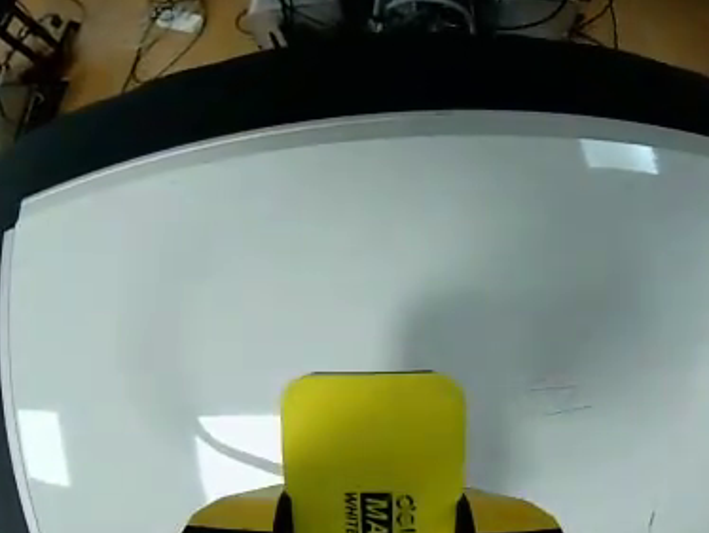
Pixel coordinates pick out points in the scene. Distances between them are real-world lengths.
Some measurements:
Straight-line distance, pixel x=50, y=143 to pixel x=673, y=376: 46.9 centimetres.
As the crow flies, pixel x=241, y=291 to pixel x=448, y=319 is 10.6 centimetres.
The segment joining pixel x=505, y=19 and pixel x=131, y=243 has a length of 101.5 centimetres.
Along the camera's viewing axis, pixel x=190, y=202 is 21.7 centimetres out.
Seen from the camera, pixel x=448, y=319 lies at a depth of 18.8 centimetres.
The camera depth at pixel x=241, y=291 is 20.3 centimetres.
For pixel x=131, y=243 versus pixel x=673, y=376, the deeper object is pixel x=131, y=243.
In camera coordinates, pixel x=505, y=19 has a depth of 83.3 centimetres.
